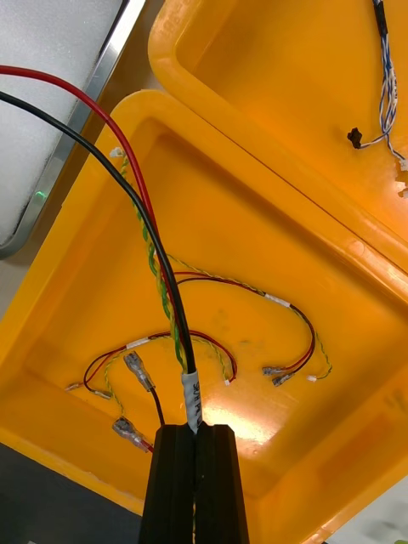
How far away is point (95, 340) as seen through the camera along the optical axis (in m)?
0.32

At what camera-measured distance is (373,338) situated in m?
0.31

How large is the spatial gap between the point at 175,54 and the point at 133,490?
34.7cm

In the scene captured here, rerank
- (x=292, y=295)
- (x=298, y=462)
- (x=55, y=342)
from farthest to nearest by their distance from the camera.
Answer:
1. (x=298, y=462)
2. (x=55, y=342)
3. (x=292, y=295)

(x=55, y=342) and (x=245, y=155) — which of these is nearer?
(x=245, y=155)

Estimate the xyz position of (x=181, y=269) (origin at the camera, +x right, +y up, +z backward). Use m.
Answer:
(-0.013, 0.002, -0.292)

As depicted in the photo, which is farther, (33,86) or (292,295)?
(292,295)

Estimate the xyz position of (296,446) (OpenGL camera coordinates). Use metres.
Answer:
(0.105, -0.185, -0.352)

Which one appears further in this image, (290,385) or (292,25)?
(290,385)

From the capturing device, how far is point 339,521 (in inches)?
11.51

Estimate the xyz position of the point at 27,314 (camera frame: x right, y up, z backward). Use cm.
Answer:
(-12.2, -3.0, -24.1)

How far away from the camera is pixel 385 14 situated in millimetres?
223

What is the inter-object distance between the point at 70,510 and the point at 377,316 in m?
0.42

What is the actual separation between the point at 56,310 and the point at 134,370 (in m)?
0.09

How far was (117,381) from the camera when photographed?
1.094ft

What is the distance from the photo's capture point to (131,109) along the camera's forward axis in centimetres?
19.2

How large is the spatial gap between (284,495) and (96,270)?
1.003 ft

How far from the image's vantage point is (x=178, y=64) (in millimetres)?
184

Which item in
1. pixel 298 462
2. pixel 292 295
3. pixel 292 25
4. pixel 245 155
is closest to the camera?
pixel 245 155

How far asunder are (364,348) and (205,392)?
15.6 cm

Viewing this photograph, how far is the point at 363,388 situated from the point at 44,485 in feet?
1.23

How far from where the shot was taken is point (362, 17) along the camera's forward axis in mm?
225

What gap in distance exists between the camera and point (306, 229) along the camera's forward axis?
21.3 cm
